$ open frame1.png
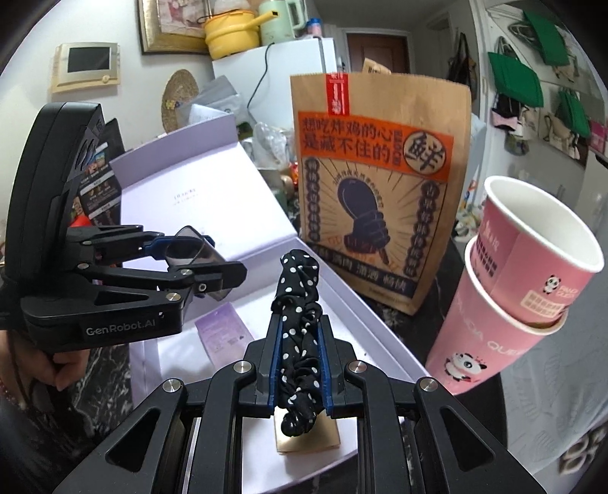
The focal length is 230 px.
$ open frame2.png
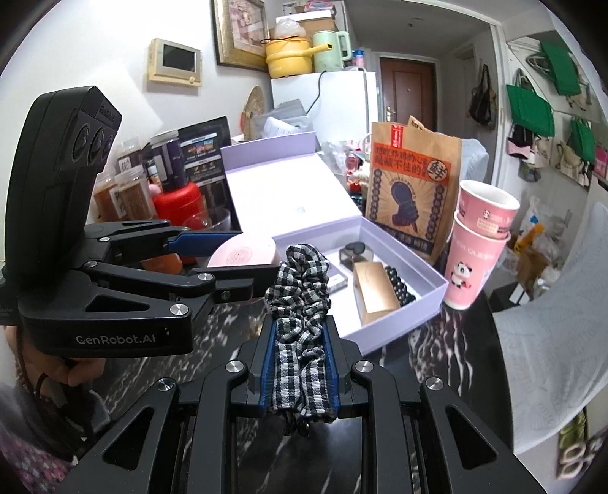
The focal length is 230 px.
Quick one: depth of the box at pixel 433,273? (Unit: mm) 287 mm or so.
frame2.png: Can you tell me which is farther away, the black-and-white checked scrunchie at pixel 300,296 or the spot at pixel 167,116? The spot at pixel 167,116 is deeper.
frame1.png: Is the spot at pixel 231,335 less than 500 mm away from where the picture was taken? yes
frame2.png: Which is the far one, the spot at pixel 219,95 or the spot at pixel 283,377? That's the spot at pixel 219,95.
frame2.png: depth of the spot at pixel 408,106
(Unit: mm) The camera is 2818 mm from the spot at pixel 408,106.
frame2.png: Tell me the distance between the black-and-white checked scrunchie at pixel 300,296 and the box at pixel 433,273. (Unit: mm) Approximately 251 mm.
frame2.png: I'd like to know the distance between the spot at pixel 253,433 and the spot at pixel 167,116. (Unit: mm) Around 765 mm, point to point.
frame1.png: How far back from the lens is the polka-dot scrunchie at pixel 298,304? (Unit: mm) Maybe 116 mm.
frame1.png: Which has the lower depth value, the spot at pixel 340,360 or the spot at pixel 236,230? I'd say the spot at pixel 340,360.
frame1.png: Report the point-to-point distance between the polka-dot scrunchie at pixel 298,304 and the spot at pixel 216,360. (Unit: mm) Somewhere around 142 mm.
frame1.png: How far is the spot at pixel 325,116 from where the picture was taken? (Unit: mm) It's about 173 mm away.
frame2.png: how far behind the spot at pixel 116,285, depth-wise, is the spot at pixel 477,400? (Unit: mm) Just about 95 mm.
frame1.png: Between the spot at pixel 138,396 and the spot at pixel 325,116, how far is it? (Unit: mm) The distance is about 294 mm.
